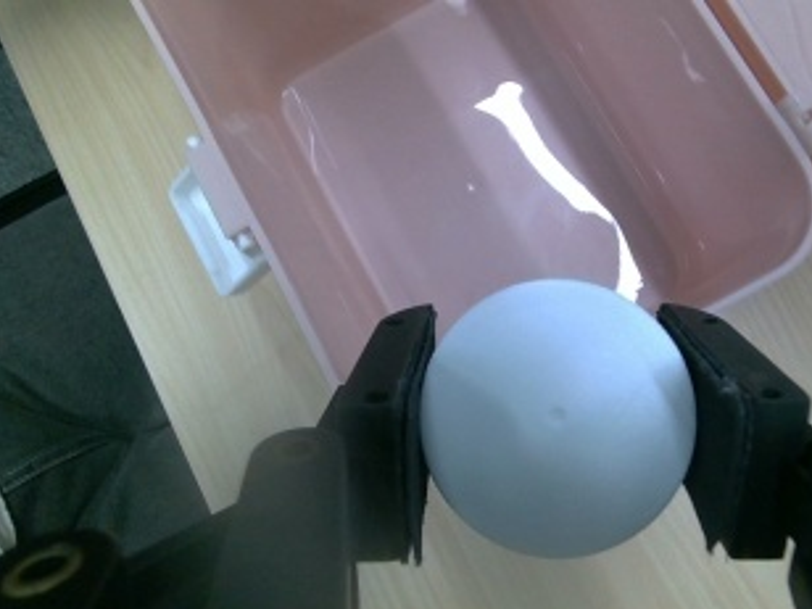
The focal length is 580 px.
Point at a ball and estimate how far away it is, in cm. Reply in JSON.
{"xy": [560, 420], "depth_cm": 8.0}
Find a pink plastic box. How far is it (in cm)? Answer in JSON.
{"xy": [460, 148], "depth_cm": 30.6}
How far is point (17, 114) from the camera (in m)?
1.012
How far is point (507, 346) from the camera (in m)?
0.084
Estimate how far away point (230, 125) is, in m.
0.209
